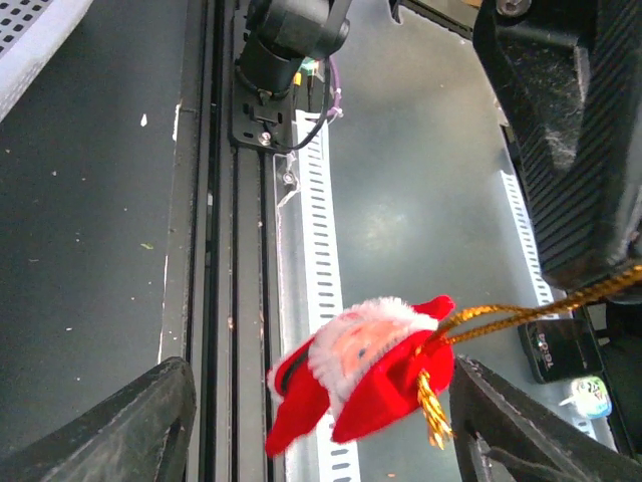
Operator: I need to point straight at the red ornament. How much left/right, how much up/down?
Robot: The sideways and vertical offset from the gripper's axis to the red ornament is 0.007 m right and 0.012 m up.
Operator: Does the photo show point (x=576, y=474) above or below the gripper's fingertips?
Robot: In the photo, point (x=576, y=474) is below the gripper's fingertips.
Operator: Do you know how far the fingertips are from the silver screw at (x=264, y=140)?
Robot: Measured at the fingertips, my distance to the silver screw at (x=264, y=140) is 0.364 m.
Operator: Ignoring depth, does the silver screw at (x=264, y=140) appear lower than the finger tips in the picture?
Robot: No.
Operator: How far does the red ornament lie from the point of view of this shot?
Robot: The distance between the lens and the red ornament is 0.082 m.
